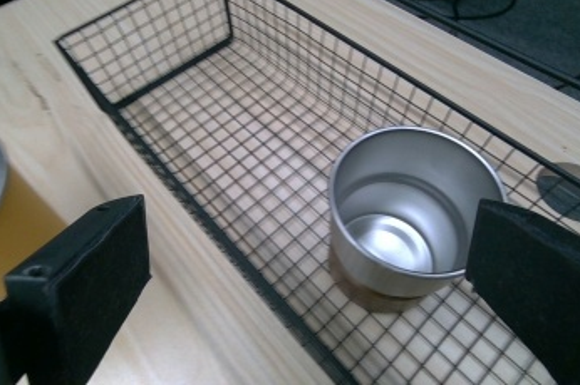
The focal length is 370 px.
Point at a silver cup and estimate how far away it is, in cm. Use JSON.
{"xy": [411, 183], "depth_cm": 21.2}
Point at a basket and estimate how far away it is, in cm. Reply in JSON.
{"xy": [238, 91], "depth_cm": 32.6}
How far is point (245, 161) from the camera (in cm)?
28.5
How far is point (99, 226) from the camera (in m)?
0.071
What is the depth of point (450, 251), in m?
0.212
